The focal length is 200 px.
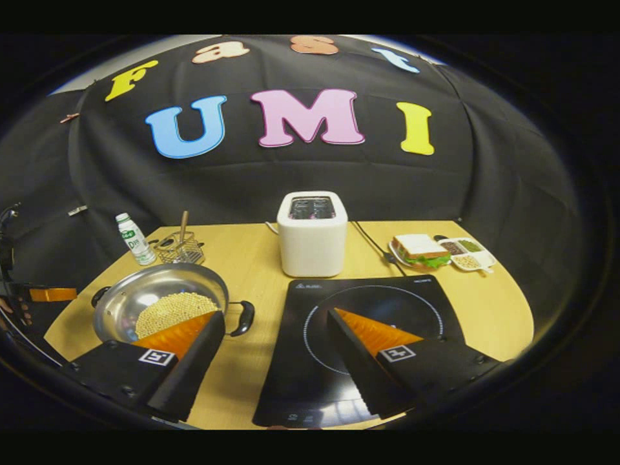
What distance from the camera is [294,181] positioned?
686 millimetres

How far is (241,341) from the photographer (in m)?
0.243

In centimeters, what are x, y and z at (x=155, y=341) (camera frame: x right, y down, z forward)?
(-8.2, 6.9, 6.4)

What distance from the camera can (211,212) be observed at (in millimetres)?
746

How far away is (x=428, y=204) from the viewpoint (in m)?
0.723

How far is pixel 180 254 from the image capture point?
38.9 centimetres

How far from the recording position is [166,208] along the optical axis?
2.289 feet

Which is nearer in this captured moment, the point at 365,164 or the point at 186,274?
the point at 186,274

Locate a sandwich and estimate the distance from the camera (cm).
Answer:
(419,250), 38.5 cm

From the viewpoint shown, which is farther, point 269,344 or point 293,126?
point 293,126

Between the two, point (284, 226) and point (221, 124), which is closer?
point (284, 226)

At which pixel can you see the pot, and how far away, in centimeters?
(159, 304), 26.3 centimeters

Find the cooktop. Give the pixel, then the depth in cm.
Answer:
(320, 345), 20.7 cm

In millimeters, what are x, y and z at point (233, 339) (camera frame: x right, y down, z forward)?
(-112, 189, 244)

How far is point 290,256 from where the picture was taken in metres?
0.365

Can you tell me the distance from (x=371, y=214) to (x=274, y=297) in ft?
1.818

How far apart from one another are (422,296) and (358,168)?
534 mm

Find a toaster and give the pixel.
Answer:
(312, 232)

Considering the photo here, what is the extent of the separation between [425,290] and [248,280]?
0.364 m

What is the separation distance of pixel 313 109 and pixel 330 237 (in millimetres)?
528

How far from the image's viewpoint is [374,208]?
736 mm
